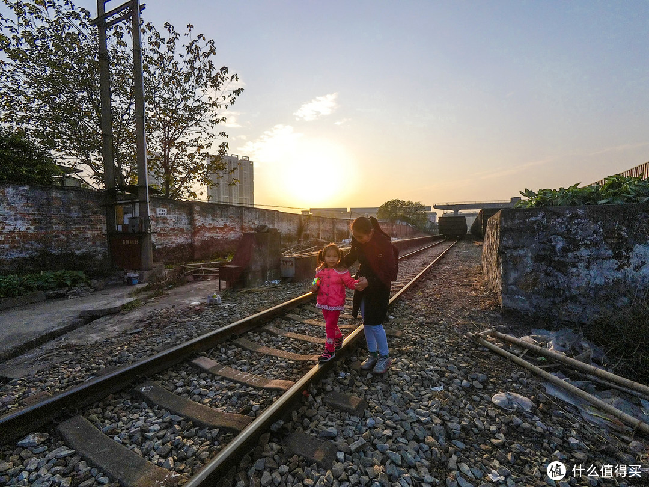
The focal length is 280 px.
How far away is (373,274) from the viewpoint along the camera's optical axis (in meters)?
2.82

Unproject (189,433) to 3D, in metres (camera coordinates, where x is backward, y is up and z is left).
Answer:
(-2.02, -1.37, 0.97)

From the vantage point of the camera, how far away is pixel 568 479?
1.63 metres

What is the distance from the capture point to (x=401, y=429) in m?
2.01

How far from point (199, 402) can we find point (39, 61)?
13.6 m

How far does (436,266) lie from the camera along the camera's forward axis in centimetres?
988

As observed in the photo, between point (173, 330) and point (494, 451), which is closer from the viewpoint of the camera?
point (494, 451)

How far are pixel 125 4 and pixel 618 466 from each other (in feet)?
45.0

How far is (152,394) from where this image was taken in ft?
8.07

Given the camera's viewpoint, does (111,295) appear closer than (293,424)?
No

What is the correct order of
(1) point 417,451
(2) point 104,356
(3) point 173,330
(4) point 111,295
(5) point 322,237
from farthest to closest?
(5) point 322,237 > (4) point 111,295 > (3) point 173,330 > (2) point 104,356 > (1) point 417,451

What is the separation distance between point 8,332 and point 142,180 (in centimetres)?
544

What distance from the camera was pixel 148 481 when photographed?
5.31 feet

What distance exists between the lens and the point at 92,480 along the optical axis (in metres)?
1.65

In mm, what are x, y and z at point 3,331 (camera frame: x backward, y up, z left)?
(-4266, -1337, 4880)

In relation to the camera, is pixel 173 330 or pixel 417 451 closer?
pixel 417 451

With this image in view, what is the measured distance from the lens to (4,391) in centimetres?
264

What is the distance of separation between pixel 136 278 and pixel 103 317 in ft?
11.2

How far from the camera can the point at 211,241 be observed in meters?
12.8

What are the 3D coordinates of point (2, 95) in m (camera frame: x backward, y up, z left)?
(-9.35, 4.91, 10.72)

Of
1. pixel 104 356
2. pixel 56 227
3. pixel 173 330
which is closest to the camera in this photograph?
pixel 104 356

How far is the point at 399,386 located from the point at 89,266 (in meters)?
10.2

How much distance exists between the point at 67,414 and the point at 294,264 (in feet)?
18.6
